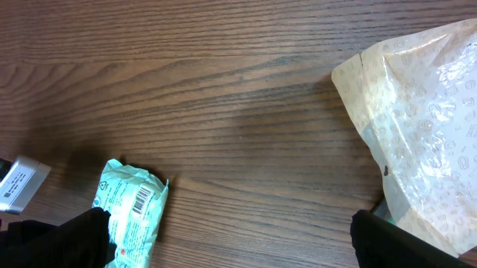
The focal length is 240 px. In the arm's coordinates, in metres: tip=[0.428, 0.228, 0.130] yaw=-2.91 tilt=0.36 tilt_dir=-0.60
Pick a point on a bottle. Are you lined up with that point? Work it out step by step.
Bottle: at (24, 174)
Spot straight below the gripper: (273, 148)
Gap right in the image ~ -0.187 m
Gap up in the image ~ -0.013 m
Image right, in the arm's axes = (cos(yaw), sin(yaw)) = (cos(-2.91), sin(-2.91)) = (-0.973, -0.230)
Image up, in the arm's axes = (-sin(yaw), cos(yaw)) = (0.230, -0.973)
Move = gap right * image right + gap up * image up = -0.187 * (-0.973, -0.230) + (-0.013) * (0.230, -0.973) = (0.179, 0.056) m
New position = tip + move = (0.428, 0.228) + (0.179, 0.056) = (0.607, 0.284) m
Length of the move = sqrt(0.179**2 + 0.056**2) = 0.188 m
Lined up (within 0.02 m)? 0.188 >= 0.02, so no
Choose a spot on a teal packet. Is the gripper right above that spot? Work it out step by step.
Teal packet: at (131, 193)
Spot straight below the gripper: (273, 148)
Gap right in the image ~ -0.133 m
Gap up in the image ~ -0.047 m
Image right, in the arm's axes = (cos(yaw), sin(yaw)) = (cos(-2.91), sin(-2.91)) = (-0.973, -0.230)
Image up, in the arm's axes = (-sin(yaw), cos(yaw)) = (0.230, -0.973)
Move = gap right * image right + gap up * image up = -0.133 * (-0.973, -0.230) + (-0.047) * (0.230, -0.973) = (0.119, 0.076) m
New position = tip + move = (0.428, 0.228) + (0.119, 0.076) = (0.547, 0.304) m
Length of the move = sqrt(0.119**2 + 0.076**2) = 0.141 m
Lined up (within 0.02 m)? 0.141 >= 0.02, so no
